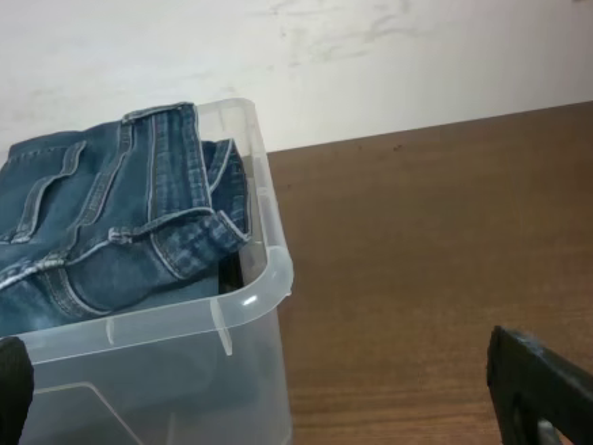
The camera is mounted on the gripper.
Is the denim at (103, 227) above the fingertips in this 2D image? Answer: Yes
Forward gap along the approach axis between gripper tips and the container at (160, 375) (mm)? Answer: 92 mm
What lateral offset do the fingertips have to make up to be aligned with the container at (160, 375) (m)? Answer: Left: 0.041 m
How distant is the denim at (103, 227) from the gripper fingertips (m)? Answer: 0.179 m
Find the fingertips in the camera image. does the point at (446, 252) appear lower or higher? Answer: Higher
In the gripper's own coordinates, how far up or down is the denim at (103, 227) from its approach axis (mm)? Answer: Down: 49 mm
